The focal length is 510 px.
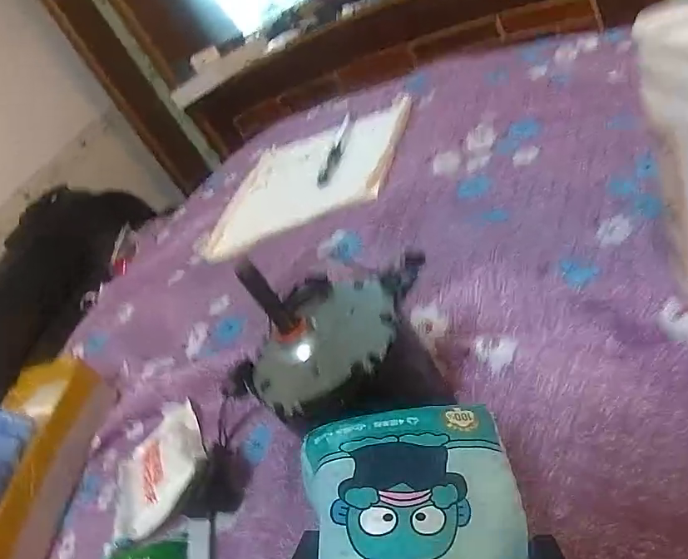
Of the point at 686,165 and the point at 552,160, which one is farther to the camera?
the point at 552,160

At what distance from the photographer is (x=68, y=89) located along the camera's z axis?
160.3 centimetres

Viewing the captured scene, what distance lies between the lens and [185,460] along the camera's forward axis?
9.02 inches

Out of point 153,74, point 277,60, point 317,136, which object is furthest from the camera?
point 153,74

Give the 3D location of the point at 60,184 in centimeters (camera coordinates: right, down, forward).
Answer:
(-97.4, -38.3, 155.6)

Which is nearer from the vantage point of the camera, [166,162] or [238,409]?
[238,409]

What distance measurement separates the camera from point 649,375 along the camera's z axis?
150 mm

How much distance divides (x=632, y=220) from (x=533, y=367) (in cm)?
10.4

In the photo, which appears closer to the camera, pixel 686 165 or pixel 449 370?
pixel 686 165

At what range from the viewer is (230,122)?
1.420 meters

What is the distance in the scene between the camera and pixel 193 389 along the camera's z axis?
0.941 ft

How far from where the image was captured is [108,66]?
1.471m

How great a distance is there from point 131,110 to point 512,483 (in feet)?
5.732

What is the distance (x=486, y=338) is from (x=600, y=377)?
0.051 metres

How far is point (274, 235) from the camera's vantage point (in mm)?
410

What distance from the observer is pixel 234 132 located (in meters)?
1.435

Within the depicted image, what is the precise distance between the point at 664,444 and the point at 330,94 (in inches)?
47.26

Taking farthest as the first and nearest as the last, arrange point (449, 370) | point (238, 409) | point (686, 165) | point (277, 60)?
point (277, 60)
point (238, 409)
point (449, 370)
point (686, 165)

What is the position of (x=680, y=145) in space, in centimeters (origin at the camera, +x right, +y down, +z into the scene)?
(9.8, -4.8, 12.9)

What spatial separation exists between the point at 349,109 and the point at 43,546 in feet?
1.732

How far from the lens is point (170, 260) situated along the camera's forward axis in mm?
511

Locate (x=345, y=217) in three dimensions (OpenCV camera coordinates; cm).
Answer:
(0.0, -4.5, 36.6)

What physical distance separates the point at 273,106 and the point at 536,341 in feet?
4.114
